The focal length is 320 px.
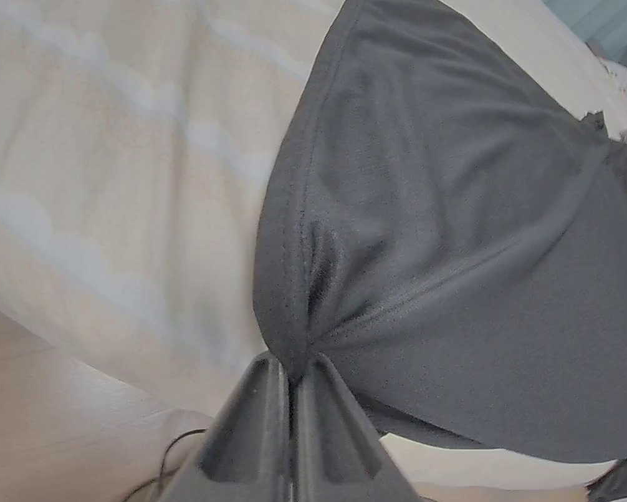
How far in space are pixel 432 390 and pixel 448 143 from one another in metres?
0.153

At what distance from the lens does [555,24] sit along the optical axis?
74.5 centimetres

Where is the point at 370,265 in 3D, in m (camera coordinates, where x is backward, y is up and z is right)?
(-0.147, -0.007, 0.026)

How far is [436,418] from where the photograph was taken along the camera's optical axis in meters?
0.158

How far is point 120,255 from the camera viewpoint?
4.28 inches

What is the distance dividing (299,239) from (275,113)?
0.072 meters

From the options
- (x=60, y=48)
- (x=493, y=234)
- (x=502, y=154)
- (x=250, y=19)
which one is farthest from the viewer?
(x=502, y=154)

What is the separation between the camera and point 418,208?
0.170 metres

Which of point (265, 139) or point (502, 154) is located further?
point (502, 154)

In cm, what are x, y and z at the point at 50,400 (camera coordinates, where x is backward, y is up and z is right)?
(-36.9, -23.4, -36.9)

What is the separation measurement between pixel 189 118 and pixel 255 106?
0.035 m

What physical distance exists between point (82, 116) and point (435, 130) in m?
0.207

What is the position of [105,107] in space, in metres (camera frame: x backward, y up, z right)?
(-0.113, 0.059, -0.089)

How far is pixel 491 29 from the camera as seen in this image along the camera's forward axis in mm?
358

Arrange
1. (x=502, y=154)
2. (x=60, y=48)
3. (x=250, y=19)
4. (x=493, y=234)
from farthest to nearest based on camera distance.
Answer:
(x=502, y=154)
(x=493, y=234)
(x=250, y=19)
(x=60, y=48)

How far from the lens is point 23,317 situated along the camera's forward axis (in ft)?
0.357

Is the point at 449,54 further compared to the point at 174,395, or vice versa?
the point at 449,54

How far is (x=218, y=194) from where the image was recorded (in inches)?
5.11

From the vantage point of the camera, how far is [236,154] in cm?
13.8

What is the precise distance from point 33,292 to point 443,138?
0.795ft

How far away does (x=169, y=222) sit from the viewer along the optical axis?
0.118m

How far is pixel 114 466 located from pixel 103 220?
0.496 m

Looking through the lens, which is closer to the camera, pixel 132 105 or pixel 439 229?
pixel 132 105
